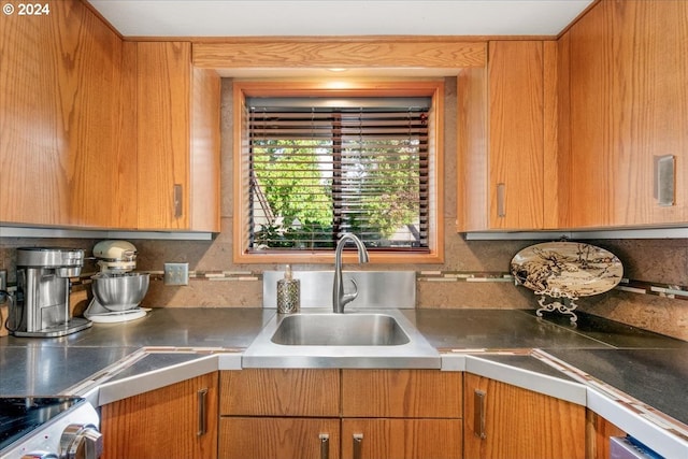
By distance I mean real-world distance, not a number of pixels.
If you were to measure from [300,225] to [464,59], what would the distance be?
1.07 metres

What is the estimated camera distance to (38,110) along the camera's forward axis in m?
1.03

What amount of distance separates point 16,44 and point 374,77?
1307 mm

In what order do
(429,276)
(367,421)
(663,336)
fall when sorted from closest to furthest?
1. (367,421)
2. (663,336)
3. (429,276)

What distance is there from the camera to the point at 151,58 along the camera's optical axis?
141cm

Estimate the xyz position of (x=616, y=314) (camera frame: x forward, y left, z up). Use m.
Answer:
(1.45, -1.14, -0.36)

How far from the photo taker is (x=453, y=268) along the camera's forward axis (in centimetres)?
171

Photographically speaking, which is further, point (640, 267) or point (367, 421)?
point (640, 267)

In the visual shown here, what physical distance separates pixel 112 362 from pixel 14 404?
28cm

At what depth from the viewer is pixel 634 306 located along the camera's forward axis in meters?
1.36

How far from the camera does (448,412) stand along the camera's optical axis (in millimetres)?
1022

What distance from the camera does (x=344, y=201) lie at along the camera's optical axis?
181cm

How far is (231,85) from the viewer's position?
1.71m

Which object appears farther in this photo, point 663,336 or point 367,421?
point 663,336

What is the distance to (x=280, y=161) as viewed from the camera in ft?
5.96

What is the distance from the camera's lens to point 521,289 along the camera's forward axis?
1.70 meters

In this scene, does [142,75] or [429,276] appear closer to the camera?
[142,75]

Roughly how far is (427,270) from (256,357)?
97 cm

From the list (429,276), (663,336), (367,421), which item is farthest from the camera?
(429,276)

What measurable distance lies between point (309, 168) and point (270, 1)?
0.77m

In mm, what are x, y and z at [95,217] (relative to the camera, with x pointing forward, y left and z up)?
(1268, 911, 43)

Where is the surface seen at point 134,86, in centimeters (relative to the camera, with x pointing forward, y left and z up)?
(141, 85, 58)

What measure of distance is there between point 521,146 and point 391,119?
2.24 feet
